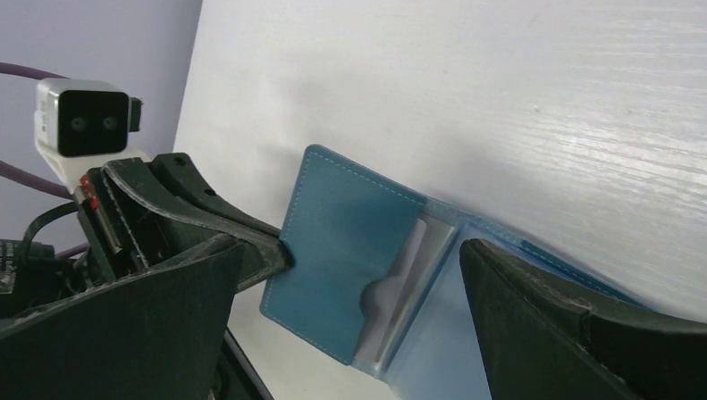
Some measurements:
farthest of pixel (453, 312) and pixel (228, 50):
Pixel (228, 50)
farthest of pixel (245, 129) and pixel (613, 204):
Pixel (245, 129)
farthest of pixel (635, 192) and pixel (520, 366):
Pixel (635, 192)
range to pixel (664, 85):
145 mm
Euclidean pixel (228, 50)–pixel (613, 204):
449 mm
